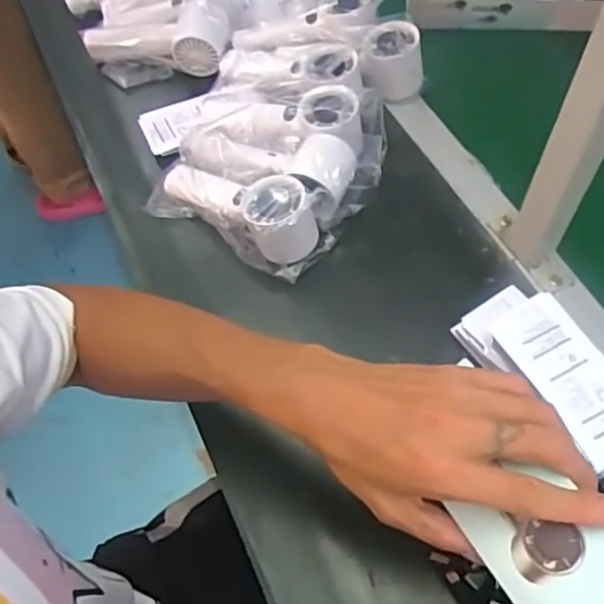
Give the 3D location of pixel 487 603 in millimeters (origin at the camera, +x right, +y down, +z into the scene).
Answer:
(119, 194, 393)

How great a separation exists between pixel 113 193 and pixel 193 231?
0.100 metres

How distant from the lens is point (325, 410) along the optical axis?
1.077ft

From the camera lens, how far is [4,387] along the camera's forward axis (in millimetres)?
349

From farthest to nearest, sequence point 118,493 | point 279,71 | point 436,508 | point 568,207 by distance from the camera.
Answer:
point 118,493, point 279,71, point 568,207, point 436,508

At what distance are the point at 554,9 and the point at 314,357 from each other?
57.2 centimetres

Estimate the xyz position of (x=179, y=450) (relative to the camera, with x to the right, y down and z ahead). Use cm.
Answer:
(-24.9, 30.3, 129.3)

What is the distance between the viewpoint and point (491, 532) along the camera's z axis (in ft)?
0.973

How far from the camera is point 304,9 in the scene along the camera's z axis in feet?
2.261

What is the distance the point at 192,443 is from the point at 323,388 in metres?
1.014

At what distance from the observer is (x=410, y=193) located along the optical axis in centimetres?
60.3

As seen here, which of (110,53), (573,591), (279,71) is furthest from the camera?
(110,53)

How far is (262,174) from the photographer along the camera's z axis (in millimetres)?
553

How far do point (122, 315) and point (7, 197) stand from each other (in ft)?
4.960

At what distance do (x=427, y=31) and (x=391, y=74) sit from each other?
0.524ft

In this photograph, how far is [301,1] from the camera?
68.6cm

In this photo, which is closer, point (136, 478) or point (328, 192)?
point (328, 192)

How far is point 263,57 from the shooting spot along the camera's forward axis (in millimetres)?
653

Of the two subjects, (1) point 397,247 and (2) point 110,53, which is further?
(2) point 110,53

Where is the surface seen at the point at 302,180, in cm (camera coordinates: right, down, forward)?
(0.1, -10.6, 54.3)

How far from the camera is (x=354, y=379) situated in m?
0.334

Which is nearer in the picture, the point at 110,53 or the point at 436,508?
the point at 436,508

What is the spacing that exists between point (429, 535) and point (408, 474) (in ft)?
0.169
